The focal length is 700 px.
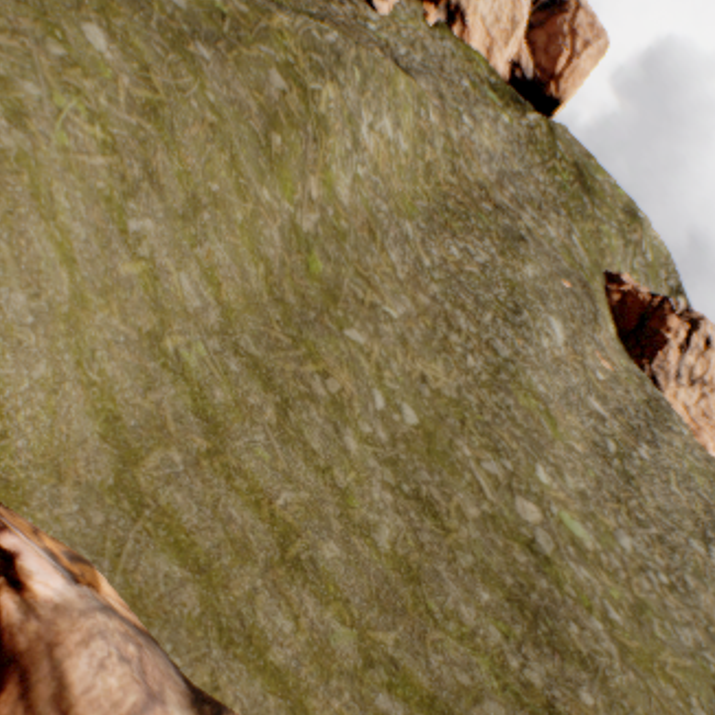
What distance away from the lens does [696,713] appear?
21467mm

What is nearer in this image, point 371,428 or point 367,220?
point 371,428

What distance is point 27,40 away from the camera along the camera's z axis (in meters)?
18.1

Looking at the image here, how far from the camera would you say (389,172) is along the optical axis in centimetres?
3783

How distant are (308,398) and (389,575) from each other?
6.05 metres

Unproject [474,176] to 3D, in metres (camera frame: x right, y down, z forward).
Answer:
(7.83, -11.68, 51.45)

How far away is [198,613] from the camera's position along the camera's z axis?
1254 cm

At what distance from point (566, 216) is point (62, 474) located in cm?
5626

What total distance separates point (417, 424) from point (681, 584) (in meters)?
13.9

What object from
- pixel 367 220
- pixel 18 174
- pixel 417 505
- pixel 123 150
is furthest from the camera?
pixel 367 220

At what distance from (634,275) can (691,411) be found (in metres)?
21.3

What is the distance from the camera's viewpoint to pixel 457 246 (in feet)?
131

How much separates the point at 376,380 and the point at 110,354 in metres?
11.6

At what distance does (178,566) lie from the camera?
514 inches

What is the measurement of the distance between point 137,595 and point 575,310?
39947mm

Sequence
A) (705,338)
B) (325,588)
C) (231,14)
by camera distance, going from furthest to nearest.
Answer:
(705,338) → (231,14) → (325,588)

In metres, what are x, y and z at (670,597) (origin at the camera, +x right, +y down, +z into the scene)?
(12.45, 9.65, 27.28)

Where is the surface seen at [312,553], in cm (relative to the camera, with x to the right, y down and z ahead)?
(-109, 477, 1635)

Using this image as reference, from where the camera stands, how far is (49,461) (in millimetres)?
12363

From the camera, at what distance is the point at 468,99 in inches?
2394

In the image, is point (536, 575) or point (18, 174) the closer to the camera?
point (18, 174)

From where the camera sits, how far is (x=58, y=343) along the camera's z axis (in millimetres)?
13421

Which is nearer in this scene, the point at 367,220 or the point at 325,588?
the point at 325,588
